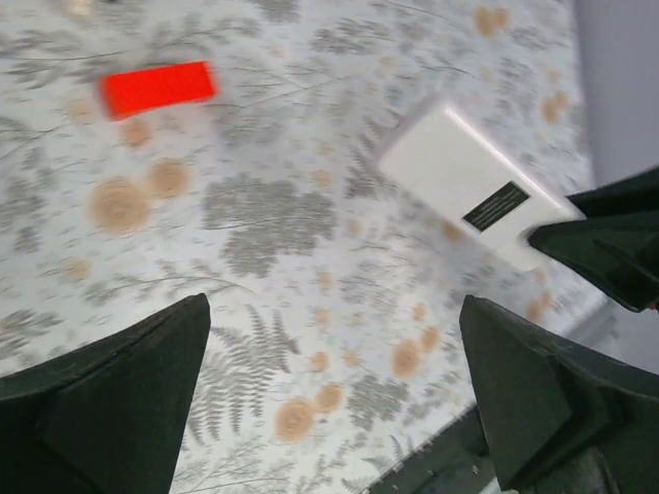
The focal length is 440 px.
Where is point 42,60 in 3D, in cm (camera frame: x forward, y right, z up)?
(29.4, -18.7, 12.2)

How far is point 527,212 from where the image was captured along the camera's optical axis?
249mm

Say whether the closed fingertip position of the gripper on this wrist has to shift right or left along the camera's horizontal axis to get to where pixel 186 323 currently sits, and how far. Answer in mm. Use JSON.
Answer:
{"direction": "left", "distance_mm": 44}

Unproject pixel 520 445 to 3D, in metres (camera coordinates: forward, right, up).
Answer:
(0.097, 0.043, -0.044)

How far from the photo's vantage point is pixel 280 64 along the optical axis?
393 mm

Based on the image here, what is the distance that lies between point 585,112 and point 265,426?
2.287 feet

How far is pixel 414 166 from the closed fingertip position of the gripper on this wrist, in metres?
0.12

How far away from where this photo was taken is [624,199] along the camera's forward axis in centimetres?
25.4

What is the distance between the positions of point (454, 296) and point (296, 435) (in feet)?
0.82

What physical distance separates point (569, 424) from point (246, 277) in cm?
32.1

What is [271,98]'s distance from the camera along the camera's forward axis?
388mm

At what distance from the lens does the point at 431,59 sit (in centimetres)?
50.5

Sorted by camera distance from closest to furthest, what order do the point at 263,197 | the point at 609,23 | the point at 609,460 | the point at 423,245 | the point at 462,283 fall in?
the point at 609,460 → the point at 263,197 → the point at 423,245 → the point at 462,283 → the point at 609,23

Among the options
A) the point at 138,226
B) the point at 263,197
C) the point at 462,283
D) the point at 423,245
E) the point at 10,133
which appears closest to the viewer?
the point at 10,133

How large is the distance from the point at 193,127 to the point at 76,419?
1.008 ft

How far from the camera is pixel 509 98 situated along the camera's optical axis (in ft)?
1.95

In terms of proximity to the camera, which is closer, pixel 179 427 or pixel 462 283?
pixel 179 427

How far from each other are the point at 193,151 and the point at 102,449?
297 mm

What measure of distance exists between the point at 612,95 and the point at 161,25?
2.286 ft

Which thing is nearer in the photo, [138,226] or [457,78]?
[138,226]

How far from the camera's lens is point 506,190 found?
241 mm

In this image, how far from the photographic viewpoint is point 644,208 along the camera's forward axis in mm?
253

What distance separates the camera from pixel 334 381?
1.416 ft

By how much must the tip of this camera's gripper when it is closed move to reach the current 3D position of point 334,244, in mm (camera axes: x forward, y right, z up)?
(280, 2, 23)

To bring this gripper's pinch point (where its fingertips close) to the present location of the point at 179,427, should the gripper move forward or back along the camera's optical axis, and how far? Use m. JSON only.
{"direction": "back", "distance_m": 0.022}

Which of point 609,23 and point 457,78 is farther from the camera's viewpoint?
point 609,23

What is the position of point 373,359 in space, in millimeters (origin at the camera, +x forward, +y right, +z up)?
(460, 46, -118)
